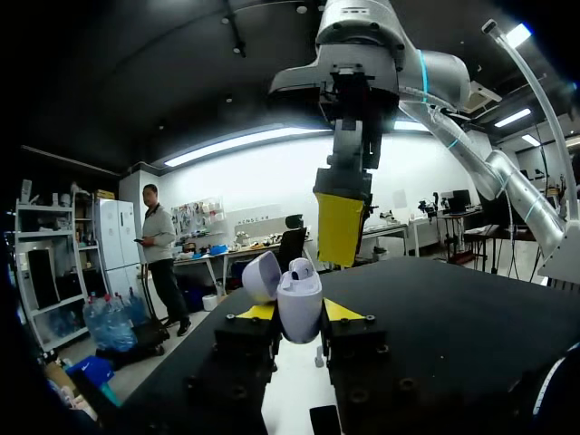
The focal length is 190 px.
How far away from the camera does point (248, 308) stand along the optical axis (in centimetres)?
45.0

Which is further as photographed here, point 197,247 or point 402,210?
point 197,247

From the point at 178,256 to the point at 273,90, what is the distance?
3.362 metres

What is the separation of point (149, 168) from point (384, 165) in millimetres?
4511

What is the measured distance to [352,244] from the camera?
11.9 cm

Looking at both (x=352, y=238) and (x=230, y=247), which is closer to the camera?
(x=352, y=238)

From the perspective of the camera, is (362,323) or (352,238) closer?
(362,323)

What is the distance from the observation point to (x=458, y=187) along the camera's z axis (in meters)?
3.180

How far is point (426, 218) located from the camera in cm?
254.6

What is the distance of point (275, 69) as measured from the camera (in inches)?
83.94

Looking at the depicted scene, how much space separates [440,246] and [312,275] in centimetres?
405.1

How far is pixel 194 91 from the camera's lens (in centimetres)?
209.4

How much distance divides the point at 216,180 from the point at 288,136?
1.544 m

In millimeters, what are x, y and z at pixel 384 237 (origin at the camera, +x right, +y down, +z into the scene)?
(1351, 161, 2972)

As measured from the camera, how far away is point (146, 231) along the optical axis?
1.533m

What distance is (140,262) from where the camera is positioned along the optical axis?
239.3cm

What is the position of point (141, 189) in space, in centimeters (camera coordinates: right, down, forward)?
(-297.8, -70.8, 254.5)

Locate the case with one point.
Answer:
(295, 304)
